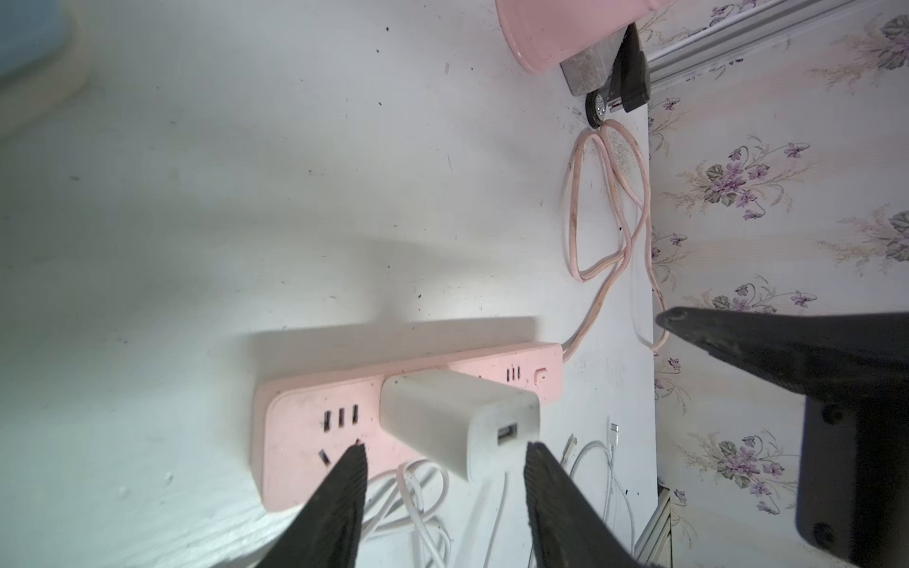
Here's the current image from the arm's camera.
Should the operator aim the camera further left or right to frame the pink power strip located at (314,412) in the middle?
Left.

If you tore the picture into two strips with a vertical tear separating the pink power strip located at (314,412) from the white charger plug located at (468,421), which strip would the white charger plug located at (468,421) be on, the left or right strip?
Right.

